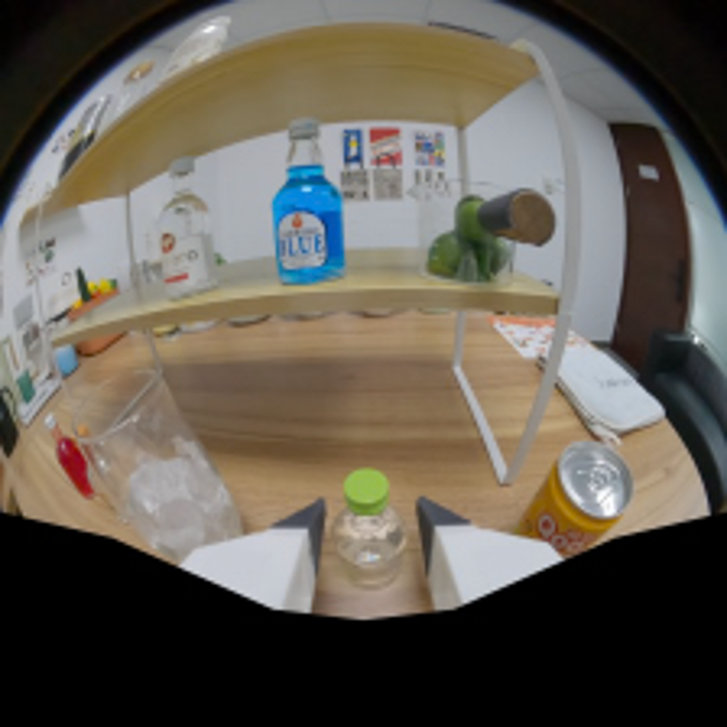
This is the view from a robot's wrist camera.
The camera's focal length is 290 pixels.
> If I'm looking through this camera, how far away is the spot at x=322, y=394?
Approximately 33.4 centimetres.
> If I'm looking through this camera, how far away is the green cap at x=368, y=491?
Approximately 9.1 centimetres.
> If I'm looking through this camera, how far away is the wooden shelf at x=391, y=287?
Approximately 13.1 centimetres.
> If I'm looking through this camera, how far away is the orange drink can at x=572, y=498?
Approximately 8.7 centimetres.
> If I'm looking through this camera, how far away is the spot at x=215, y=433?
Approximately 27.3 centimetres.
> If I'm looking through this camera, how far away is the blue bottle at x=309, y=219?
Approximately 12.6 centimetres.
